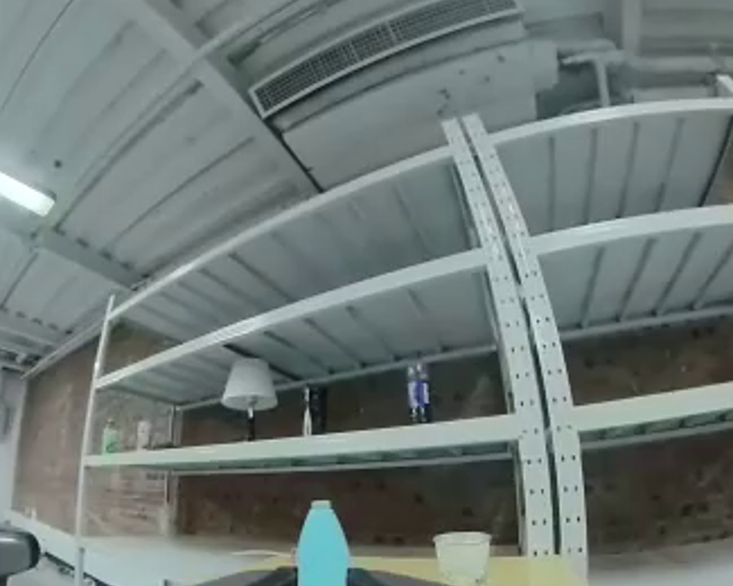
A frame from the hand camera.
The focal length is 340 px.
sensor-to-spot at (89, 503) distance - 198 centimeters
sensor-to-spot at (98, 280) distance - 280 centimeters
sensor-to-spot at (359, 316) distance - 114 centimeters
